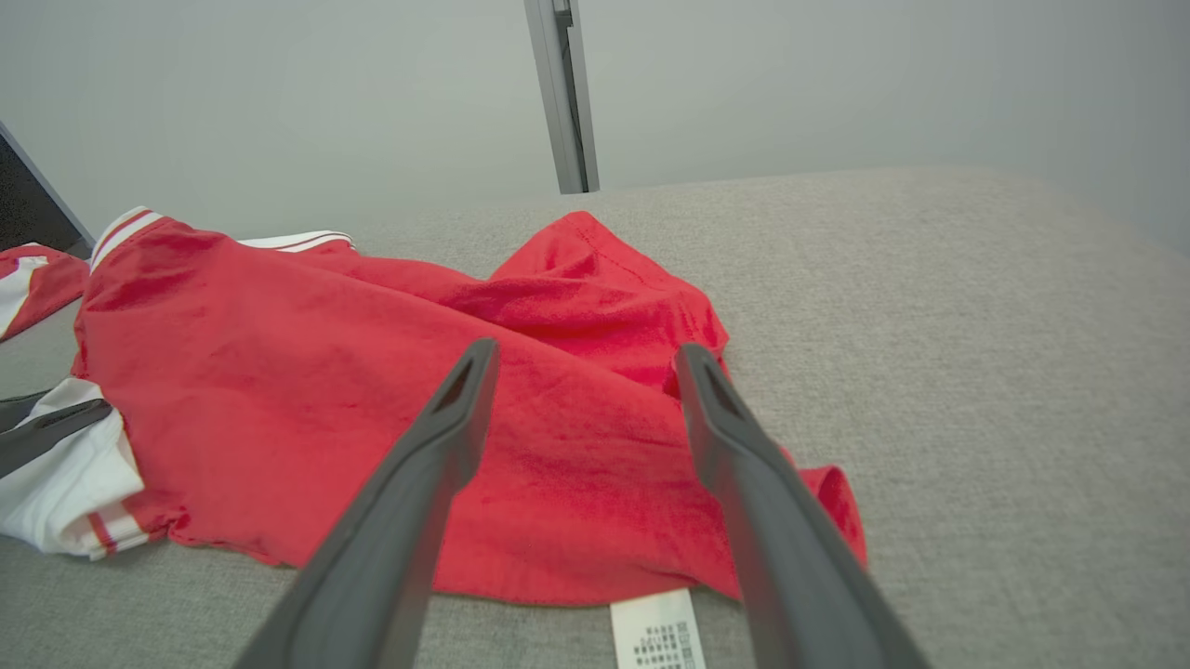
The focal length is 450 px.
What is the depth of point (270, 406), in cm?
21.3
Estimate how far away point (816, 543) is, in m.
0.062
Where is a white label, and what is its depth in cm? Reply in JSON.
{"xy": [658, 631], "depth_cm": 13.3}
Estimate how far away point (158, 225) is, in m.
0.297
